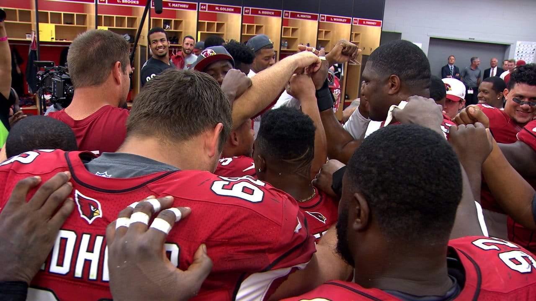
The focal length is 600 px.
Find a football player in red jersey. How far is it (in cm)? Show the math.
Pixel: (380, 93)
Endpoints: (328, 156), (421, 49)
Span in the image = sqrt((421 - 328)**2 + (156 - 49)**2) = 142 px
Real span ~ 51.6 cm
Distance from the camera = focal length * real span / span in the image = 600 * 51.6 / 142 = 218.0 cm
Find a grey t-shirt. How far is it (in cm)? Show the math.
Pixel: (125, 165)
Endpoints: (83, 164), (178, 169)
Span in the image = sqrt((178 - 83)**2 + (169 - 164)**2) = 95 px
Real span ~ 24.1 cm
Distance from the camera = focal length * real span / span in the image = 600 * 24.1 / 95 = 152.2 cm
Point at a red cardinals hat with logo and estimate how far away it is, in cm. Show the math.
Pixel: (211, 57)
Endpoints: (189, 66), (228, 52)
Span in the image = sqrt((228 - 189)**2 + (66 - 52)**2) = 41 px
Real span ~ 18.3 cm
Distance from the camera = focal length * real span / span in the image = 600 * 18.3 / 41 = 267.8 cm
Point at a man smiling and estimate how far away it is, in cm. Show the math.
Pixel: (157, 55)
Endpoints: (144, 84), (162, 28)
Span in the image = sqrt((162 - 144)**2 + (84 - 28)**2) = 59 px
Real span ~ 44.6 cm
Distance from the camera = focal length * real span / span in the image = 600 * 44.6 / 59 = 453.6 cm
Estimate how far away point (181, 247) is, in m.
1.420
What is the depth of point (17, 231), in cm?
143.5
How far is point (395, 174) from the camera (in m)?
1.423
